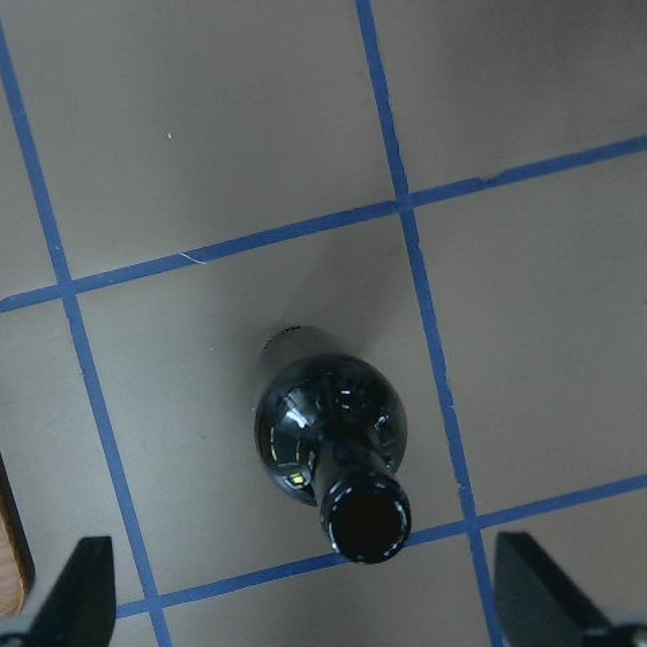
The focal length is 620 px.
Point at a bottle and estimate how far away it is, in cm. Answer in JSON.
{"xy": [330, 423], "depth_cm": 27.2}
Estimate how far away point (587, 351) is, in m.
0.445
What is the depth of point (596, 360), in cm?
44.6
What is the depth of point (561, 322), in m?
0.443
